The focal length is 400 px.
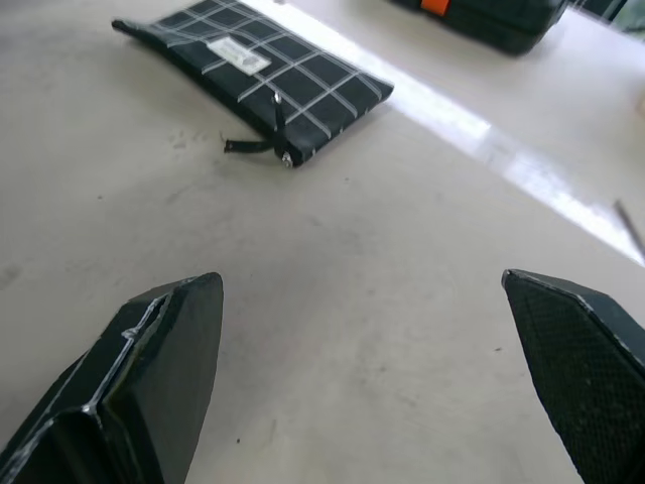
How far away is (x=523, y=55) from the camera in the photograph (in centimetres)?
40.5

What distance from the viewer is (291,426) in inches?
6.05

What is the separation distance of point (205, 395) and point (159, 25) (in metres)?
0.311

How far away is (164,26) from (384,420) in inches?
12.34

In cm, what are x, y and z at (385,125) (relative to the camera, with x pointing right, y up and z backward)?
(5.0, 8.4, -28.8)

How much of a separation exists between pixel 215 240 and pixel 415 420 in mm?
124

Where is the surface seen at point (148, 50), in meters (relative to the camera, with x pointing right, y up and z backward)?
(-0.124, 0.140, -0.289)

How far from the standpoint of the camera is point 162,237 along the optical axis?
198mm

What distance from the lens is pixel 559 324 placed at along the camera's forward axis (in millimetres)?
76

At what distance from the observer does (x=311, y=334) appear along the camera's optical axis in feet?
0.586

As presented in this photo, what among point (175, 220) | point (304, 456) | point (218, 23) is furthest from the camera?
point (218, 23)

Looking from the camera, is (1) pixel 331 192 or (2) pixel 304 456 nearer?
(2) pixel 304 456

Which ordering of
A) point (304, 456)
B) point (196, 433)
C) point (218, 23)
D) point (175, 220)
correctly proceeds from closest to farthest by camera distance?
point (196, 433) → point (304, 456) → point (175, 220) → point (218, 23)

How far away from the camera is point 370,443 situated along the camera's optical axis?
0.155 metres

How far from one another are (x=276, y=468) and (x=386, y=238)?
0.126 meters

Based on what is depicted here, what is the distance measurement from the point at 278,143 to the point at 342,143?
49 mm

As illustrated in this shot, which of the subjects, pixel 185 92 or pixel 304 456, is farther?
pixel 185 92

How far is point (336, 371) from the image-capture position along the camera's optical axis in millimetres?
170

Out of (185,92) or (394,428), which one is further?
(185,92)

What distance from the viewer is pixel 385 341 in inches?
7.13

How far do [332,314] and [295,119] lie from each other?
0.430 ft

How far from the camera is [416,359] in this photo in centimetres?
17.7

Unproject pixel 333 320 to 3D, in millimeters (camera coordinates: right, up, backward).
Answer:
(7, -36, -184)
